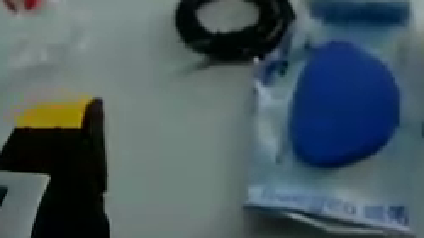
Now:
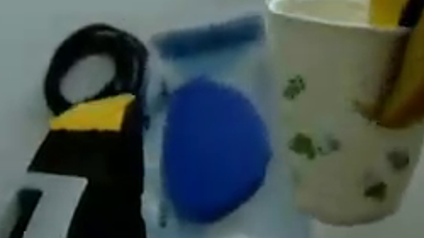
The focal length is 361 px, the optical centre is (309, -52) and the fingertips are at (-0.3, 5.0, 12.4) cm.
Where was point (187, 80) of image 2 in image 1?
[330, 41]
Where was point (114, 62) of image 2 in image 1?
[258, 9]
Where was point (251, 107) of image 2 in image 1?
[390, 78]
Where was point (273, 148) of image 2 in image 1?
[402, 118]
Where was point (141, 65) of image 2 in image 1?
[286, 19]
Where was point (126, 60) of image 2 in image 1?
[272, 10]
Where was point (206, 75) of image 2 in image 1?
[350, 41]
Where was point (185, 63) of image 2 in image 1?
[332, 27]
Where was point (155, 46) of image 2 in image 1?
[305, 5]
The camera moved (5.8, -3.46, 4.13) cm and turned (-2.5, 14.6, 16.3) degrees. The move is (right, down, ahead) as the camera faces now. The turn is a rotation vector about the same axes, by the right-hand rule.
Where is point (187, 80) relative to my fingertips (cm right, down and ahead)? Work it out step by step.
Same point in image 1: (330, 41)
Lens distortion: too large to triangulate
Estimated depth ≈ 25.8 cm
Right of the camera ≈ -9.6 cm
Down from the camera ≈ 10.3 cm
From the fingertips = (right, down, depth) - fingertips = (-9.6, 10.3, 25.8) - (-0.3, 5.0, 12.4) = (-9.3, 5.3, 13.4) cm
Between the fingers? no
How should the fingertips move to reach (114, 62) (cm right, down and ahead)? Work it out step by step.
Same point in image 1: (258, 9)
Lens distortion: too large to triangulate
Estimated depth ≈ 27.3 cm
Right of the camera ≈ -17.2 cm
Down from the camera ≈ 9.9 cm
From the fingertips = (right, down, depth) - fingertips = (-17.2, 9.9, 27.3) - (-0.3, 5.0, 12.4) = (-16.9, 4.9, 14.9) cm
Between the fingers? no
